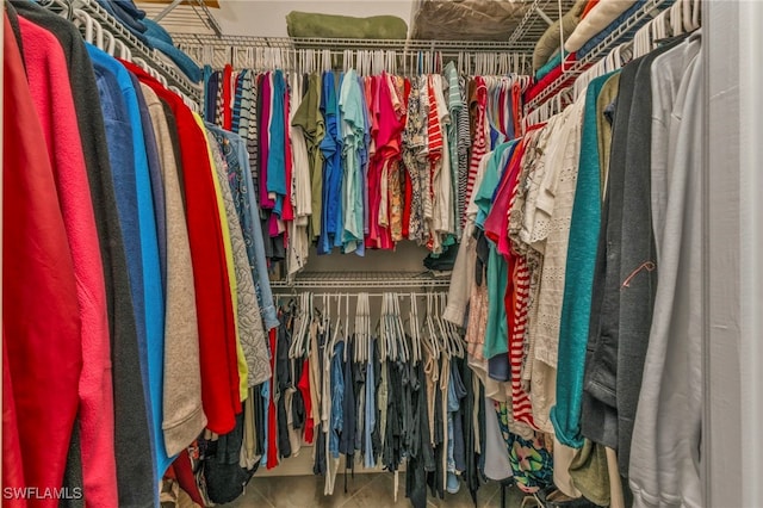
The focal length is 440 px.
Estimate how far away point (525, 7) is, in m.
1.732
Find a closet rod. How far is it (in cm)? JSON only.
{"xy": [343, 44], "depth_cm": 183.4}
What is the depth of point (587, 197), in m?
0.921
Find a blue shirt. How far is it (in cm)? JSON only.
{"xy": [144, 255], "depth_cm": 81.6}
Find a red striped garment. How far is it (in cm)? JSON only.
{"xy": [476, 141], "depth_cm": 171.8}
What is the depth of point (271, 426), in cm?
159.9
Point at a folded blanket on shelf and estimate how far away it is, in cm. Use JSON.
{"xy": [345, 26], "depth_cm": 179.7}
